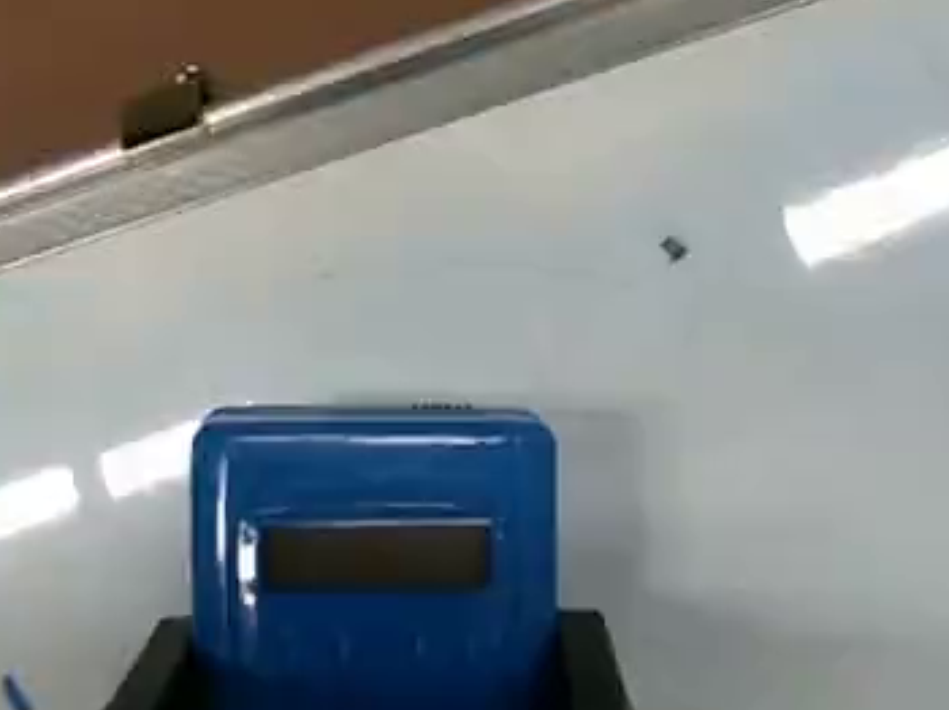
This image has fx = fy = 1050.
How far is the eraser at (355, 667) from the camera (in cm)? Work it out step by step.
Actual span ≈ 4.3 cm
Edges: (213, 669), (544, 666)
Span in pixels = sqrt((544 - 213)^2 + (669 - 666)^2) = 331 px
Depth = focal length * actual span / span in pixels = 1050 * 4.3 / 331 = 13.6 cm
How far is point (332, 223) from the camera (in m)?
0.19
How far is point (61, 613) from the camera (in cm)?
19.1
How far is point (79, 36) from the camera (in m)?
0.21
